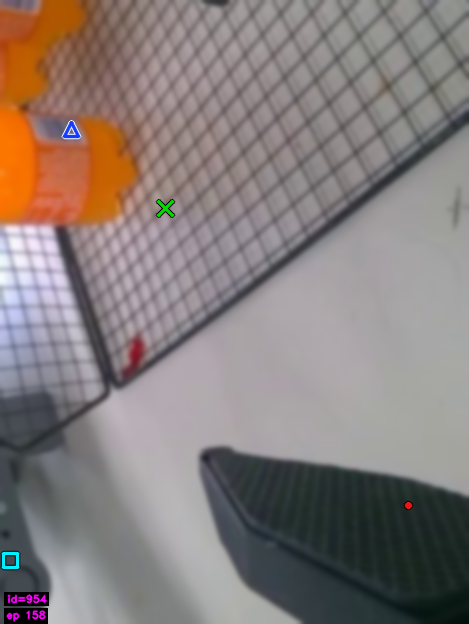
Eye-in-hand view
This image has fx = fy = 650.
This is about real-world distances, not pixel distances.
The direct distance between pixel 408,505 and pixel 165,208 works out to 30 cm.
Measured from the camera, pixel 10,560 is 39 cm away.
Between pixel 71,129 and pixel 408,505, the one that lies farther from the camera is pixel 71,129.
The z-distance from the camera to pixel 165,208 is 36 cm.
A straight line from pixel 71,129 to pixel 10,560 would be 26 cm long.
